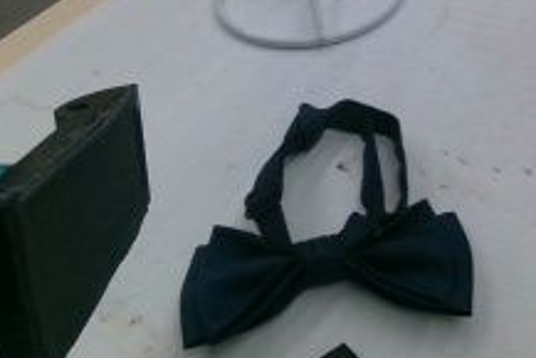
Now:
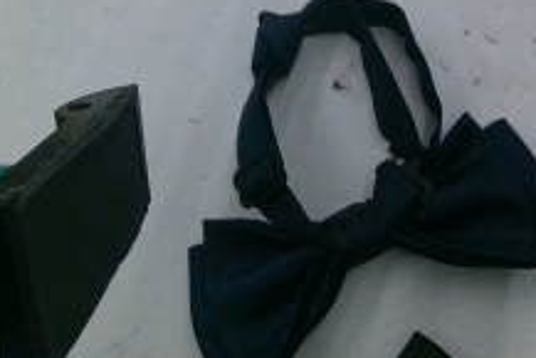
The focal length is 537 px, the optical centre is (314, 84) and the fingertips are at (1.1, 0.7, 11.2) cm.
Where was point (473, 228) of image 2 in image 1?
[407, 272]
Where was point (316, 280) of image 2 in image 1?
[280, 278]
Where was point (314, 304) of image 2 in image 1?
[272, 295]
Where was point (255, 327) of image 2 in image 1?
[224, 299]
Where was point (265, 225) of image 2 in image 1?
[257, 237]
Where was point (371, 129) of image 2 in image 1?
[355, 200]
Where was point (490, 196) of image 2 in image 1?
[424, 252]
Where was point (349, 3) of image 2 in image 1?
[364, 110]
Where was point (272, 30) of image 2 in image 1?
[306, 117]
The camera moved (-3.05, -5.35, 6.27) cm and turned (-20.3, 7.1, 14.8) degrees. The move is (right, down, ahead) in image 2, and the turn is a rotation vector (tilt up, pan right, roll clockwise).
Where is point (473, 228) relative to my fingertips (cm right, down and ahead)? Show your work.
Match in image 1: (407, 272)
Lens distortion: small
With the camera's turn undone = (407, 272) rotated by (20.3, -7.1, -14.8) degrees = (355, 56)
Disparity in y = 56 - 228 = -172 px
Pixels from centre = 56 - 84 = -28 px
Depth = (focal length * move down - pixels from centre * move ahead) / disparity = (537 * (-5.35) - (-28) * 6.27) / (-172) = (-2872.95 - (-175.56)) / (-172) = -2697.39 / (-172) = 15.7 cm
Right of the camera = (x - centre x) * depth / focal length = (473 - 314) * 15.7 / 537 = 4.6 cm
Down from the camera = (y - centre y) * depth / focal length = (228 - 84) * 15.7 / 537 = 4.2 cm
From the fingertips = (right, down, depth) - fingertips = (4.6, 4.2, 15.7) - (1.1, 0.7, 11.2) = (3.5, 3.5, 4.5) cm
Is that point where the fingertips would close? no
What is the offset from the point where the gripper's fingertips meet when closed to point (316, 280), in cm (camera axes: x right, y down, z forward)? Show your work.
Match in image 1: (280, 278)
Lens distortion: small
With the camera's turn undone = (280, 278) rotated by (20.3, -7.1, -14.8) degrees = (241, 93)
Disparity in y = 93 - 280 = -187 px
Pixels from centre = 93 - 84 = 9 px
Depth = (focal length * move down - pixels from centre * move ahead) / disparity = (537 * (-5.35) - 9 * 6.27) / (-187) = (-2872.95 - 56.43) / (-187) = -2929.38 / (-187) = 15.7 cm
Right of the camera = (x - centre x) * depth / focal length = (316 - 314) * 15.7 / 537 = 0.1 cm
Down from the camera = (y - centre y) * depth / focal length = (280 - 84) * 15.7 / 537 = 5.7 cm
From the fingertips = (right, down, depth) - fingertips = (0.1, 5.7, 15.7) - (1.1, 0.7, 11.2) = (-1.0, 5.0, 4.5) cm
Is that point where the fingertips would close? no
